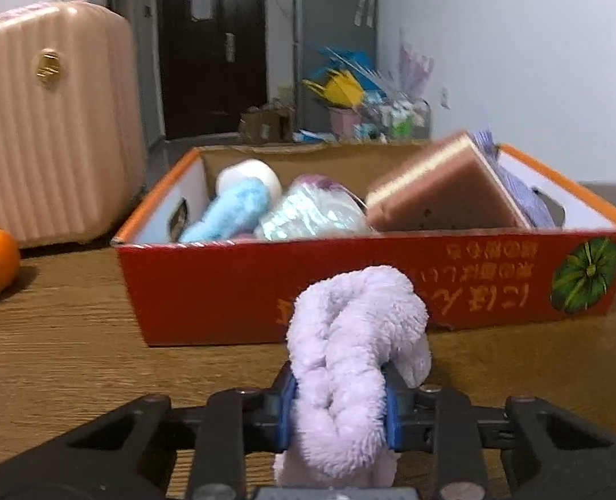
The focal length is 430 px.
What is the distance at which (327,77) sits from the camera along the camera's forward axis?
2547mm

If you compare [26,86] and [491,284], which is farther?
[26,86]

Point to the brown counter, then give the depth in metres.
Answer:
(58, 353), 0.240 metres

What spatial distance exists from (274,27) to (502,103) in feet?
11.78

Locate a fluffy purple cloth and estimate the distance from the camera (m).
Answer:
(357,342), 0.132 m

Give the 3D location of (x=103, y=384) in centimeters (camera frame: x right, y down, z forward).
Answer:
(-11.9, 7.5, 21.7)

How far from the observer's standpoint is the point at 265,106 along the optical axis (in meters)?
4.35

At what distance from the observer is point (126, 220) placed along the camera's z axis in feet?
1.43

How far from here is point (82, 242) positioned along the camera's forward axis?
38.0 centimetres

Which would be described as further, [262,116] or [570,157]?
[262,116]

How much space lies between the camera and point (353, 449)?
0.11m

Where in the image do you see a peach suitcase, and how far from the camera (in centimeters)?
[12,125], 30.5 centimeters

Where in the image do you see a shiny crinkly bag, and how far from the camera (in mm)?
(311,214), 224 mm

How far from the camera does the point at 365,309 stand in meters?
0.15

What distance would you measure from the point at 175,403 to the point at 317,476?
0.12m

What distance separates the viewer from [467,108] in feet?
4.87

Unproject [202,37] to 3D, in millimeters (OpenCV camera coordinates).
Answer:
(-1150, -2263, 4058)

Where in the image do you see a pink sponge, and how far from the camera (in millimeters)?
(447, 191), 208 millimeters

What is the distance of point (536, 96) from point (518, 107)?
10.3 cm

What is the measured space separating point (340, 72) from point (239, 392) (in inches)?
102.65

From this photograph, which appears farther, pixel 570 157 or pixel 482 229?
pixel 570 157

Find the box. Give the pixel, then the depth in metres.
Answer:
(370, 254), 0.217 metres

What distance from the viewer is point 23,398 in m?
0.20
